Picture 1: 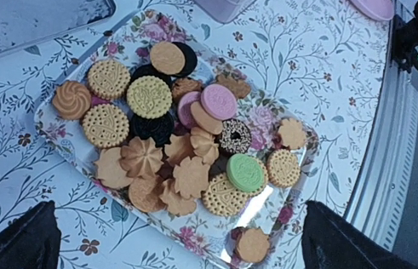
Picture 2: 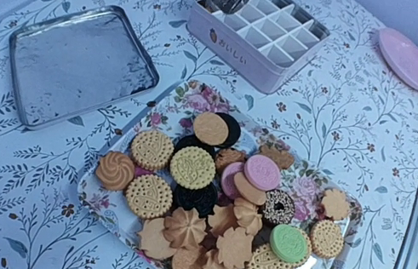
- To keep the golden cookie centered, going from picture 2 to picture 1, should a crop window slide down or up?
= up
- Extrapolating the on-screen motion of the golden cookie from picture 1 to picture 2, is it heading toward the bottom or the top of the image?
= the bottom
